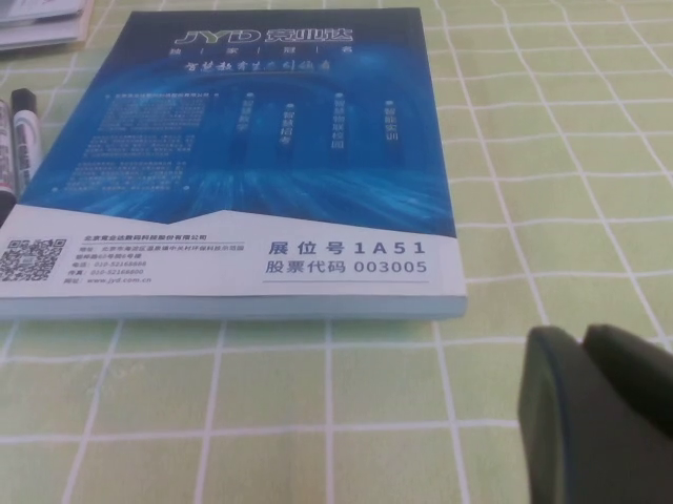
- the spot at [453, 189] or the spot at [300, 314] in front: spot at [300, 314]
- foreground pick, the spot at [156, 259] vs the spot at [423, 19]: spot at [156, 259]
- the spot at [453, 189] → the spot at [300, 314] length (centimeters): 13.9
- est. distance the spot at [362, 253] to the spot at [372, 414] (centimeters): 6.9
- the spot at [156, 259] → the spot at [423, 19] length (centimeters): 35.2
